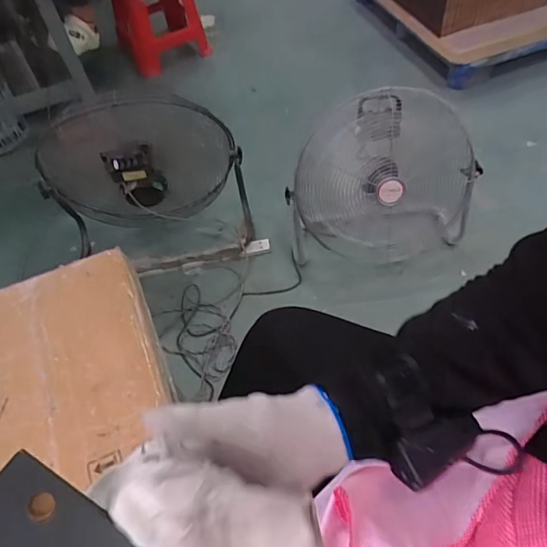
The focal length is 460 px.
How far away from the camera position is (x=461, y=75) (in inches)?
67.41

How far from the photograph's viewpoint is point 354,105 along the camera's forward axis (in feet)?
3.775

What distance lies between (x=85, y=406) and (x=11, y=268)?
1.464 metres

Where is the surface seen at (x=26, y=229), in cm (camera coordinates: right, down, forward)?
(-90.0, -15.9, 168.6)

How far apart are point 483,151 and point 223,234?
0.952 metres

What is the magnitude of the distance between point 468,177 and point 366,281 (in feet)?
1.397

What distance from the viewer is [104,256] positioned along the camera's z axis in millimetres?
578

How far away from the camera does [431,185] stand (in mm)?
1251

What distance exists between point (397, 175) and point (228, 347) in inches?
26.19

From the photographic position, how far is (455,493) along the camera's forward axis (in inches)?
16.92

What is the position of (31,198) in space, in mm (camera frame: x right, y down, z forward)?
(-851, -264, 1628)

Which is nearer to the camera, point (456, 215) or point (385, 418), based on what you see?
point (385, 418)

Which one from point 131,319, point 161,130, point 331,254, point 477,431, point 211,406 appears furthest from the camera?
point 331,254

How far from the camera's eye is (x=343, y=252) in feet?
4.779

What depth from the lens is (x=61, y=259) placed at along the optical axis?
5.753 ft

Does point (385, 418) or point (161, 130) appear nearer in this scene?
point (385, 418)

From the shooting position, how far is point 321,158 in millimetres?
1246

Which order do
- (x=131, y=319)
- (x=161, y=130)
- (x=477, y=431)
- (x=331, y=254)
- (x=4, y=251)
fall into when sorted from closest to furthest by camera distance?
(x=477, y=431)
(x=131, y=319)
(x=161, y=130)
(x=331, y=254)
(x=4, y=251)

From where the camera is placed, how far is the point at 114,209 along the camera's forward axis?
4.765ft

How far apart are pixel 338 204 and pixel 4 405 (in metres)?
1.072

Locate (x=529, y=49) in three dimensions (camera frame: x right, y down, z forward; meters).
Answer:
(0.952, -0.833, 1.717)

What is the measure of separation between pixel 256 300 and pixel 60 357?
2.984 ft

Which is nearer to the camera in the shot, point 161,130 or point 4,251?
point 161,130
